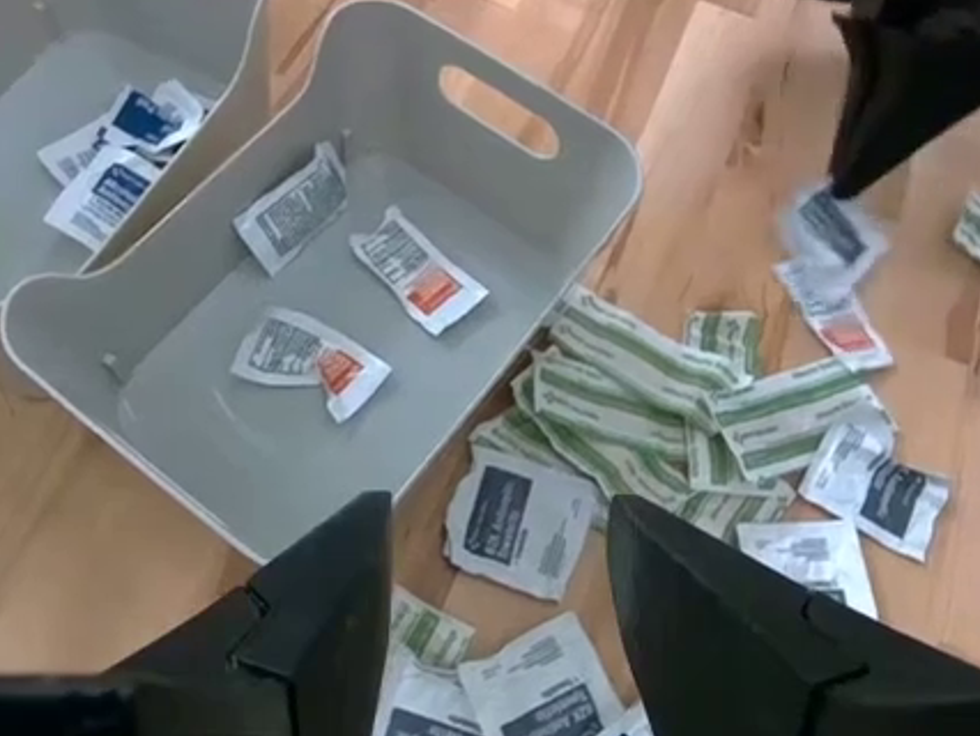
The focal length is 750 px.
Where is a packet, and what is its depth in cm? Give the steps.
Location: (435, 290)
Endpoints: (392, 291), (436, 247)
Apparent size = sqrt((436 - 392)^2 + (291 - 247)^2) = 62 px
Real size: about 2.9 cm
Depth = focal length * real size / apparent size = 750 * 2.9 / 62 = 35.1 cm
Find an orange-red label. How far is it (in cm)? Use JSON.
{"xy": [339, 366], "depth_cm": 30.8}
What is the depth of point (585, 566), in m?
0.290
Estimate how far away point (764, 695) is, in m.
0.065
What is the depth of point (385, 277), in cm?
32.6
